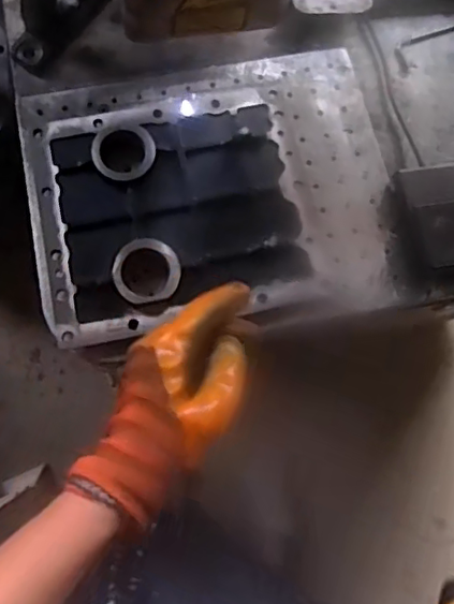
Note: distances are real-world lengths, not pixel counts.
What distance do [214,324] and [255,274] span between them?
12.6 centimetres

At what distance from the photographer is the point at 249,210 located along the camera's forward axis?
0.560m

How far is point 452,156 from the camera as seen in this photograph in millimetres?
617

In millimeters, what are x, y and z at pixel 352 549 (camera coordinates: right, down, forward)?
(221, 436, 1236)

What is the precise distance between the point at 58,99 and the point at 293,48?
0.249 meters

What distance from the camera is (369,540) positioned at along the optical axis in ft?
4.108

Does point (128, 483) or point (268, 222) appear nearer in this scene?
point (128, 483)

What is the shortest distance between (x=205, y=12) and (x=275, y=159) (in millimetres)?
244

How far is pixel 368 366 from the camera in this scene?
3.960ft

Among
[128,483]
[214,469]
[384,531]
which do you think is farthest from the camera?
[384,531]

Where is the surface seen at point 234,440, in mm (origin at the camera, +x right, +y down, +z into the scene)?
(9, 224, 1095)

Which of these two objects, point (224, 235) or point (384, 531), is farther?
point (384, 531)

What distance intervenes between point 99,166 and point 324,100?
0.240 metres

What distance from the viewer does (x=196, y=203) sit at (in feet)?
1.836

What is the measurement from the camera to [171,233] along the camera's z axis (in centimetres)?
55.4

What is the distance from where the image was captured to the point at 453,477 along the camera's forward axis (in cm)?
132.1

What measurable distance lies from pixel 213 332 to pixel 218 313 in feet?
0.043

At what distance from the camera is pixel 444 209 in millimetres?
572

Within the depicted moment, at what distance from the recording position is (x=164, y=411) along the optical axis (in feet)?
1.318

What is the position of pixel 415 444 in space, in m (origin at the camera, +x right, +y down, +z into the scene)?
(0.357, 0.263, 1.288)

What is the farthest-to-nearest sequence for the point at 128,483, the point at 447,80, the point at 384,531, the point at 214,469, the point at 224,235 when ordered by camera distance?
the point at 384,531 → the point at 214,469 → the point at 447,80 → the point at 224,235 → the point at 128,483

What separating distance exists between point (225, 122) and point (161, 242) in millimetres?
134

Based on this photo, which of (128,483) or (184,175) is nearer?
(128,483)
